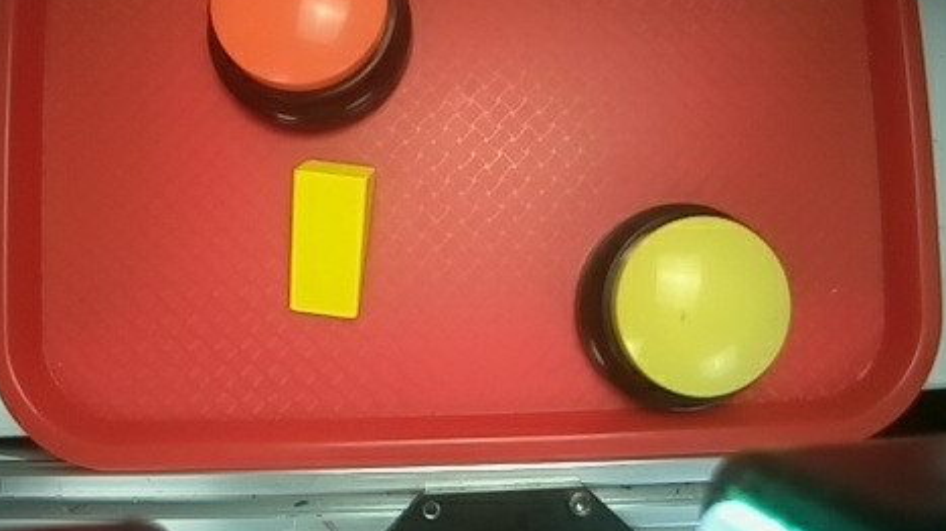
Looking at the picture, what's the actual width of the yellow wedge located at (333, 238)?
1.2 in.
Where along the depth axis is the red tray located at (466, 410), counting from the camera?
11.1 in.
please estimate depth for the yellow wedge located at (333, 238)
10.8 in.
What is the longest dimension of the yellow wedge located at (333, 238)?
2.4 in.
